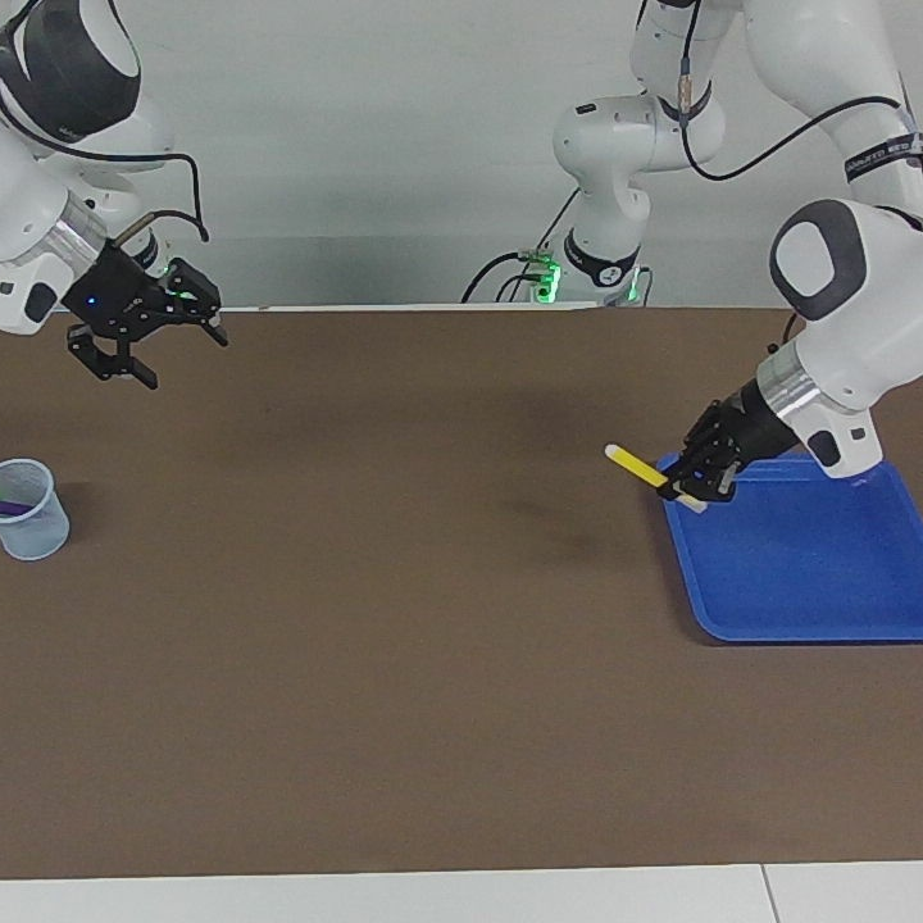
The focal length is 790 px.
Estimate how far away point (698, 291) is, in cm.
211.0
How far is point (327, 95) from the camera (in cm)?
161.6
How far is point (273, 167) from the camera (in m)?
1.749
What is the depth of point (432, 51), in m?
1.553
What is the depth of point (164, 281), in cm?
73.9
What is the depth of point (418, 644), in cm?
92.4
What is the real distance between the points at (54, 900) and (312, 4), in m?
1.477
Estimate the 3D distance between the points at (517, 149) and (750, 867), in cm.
145.4
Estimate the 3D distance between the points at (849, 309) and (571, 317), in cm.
61.1
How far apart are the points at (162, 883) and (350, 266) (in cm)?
151.7
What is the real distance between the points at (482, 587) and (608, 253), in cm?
64.0
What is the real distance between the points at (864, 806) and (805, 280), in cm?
56.1
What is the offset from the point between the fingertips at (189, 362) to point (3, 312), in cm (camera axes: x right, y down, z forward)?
-11.6, -2.0, -17.1
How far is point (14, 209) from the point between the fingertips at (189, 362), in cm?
24.8
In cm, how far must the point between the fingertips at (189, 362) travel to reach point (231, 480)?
26.1
